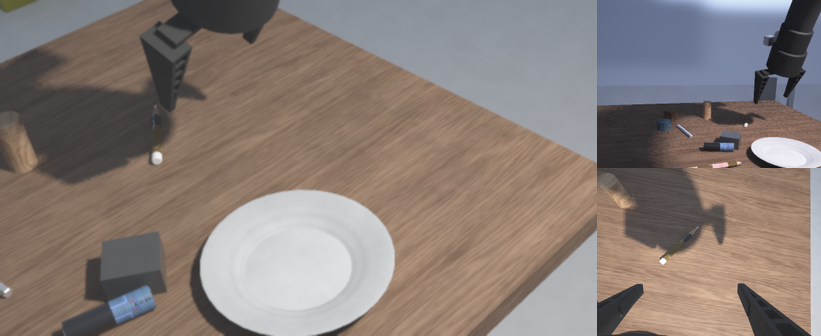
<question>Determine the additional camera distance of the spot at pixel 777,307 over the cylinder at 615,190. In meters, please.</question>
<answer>Approximately 0.036 meters.</answer>
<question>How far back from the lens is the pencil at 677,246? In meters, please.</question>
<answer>Approximately 0.227 meters.</answer>
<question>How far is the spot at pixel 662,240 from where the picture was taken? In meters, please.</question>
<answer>Approximately 0.236 meters.</answer>
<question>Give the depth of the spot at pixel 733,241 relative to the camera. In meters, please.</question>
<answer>Approximately 0.250 meters.</answer>
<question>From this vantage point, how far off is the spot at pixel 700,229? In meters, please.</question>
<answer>Approximately 0.248 meters.</answer>
